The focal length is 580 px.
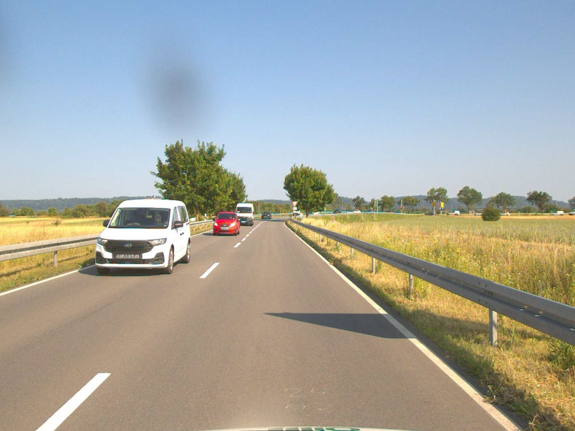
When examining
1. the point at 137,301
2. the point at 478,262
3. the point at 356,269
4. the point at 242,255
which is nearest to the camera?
the point at 137,301

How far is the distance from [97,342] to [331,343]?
2.78m

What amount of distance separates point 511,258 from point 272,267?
638 cm

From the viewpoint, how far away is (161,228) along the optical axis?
15205 mm

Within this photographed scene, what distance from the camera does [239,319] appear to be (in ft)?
27.4

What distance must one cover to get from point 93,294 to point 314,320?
4643mm

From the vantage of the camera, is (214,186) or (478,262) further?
(214,186)

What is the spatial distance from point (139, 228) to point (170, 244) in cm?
95

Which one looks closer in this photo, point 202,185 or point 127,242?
point 127,242

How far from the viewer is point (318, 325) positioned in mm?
8077

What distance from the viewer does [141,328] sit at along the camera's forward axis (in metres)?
7.75

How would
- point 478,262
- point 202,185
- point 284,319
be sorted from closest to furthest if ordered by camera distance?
point 284,319 < point 478,262 < point 202,185

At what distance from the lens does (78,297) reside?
10387mm

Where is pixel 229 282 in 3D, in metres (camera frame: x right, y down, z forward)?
(-1.29, 1.41, 12.78)

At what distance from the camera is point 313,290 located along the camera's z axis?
11579mm

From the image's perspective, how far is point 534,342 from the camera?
7.02m

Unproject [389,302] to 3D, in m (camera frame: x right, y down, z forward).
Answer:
(1.76, 1.44, 10.08)

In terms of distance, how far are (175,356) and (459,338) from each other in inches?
132

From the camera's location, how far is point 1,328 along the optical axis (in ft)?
25.0

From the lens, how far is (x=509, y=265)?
503 inches

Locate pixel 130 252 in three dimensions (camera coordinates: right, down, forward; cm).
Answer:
(-395, 88, 1456)

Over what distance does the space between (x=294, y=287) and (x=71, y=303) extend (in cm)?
440

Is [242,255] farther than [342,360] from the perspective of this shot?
Yes
